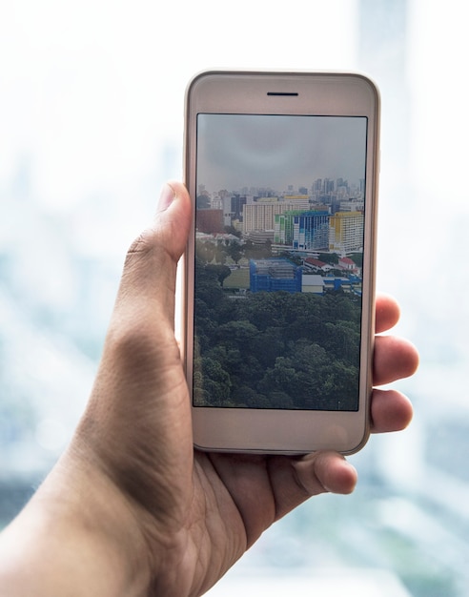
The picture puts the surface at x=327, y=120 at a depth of 36.6 cm.
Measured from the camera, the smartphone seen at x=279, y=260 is 36.9 cm away.
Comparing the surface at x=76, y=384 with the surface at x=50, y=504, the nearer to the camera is the surface at x=50, y=504.
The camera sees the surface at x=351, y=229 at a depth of 36.9 cm.
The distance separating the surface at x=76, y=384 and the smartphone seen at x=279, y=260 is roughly 13.4 cm.
